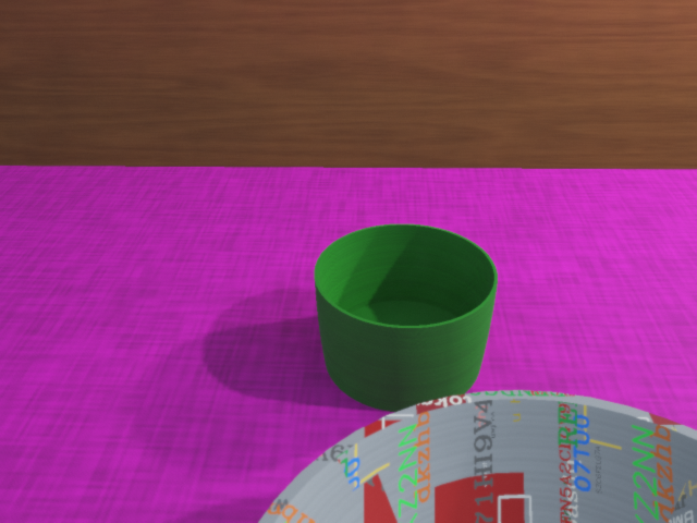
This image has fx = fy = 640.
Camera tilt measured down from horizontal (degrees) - 34°
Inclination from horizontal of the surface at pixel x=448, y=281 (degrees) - 87°
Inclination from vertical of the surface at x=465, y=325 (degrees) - 0°
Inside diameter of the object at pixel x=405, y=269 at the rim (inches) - 2.9 inches
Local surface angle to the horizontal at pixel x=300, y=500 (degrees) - 54°
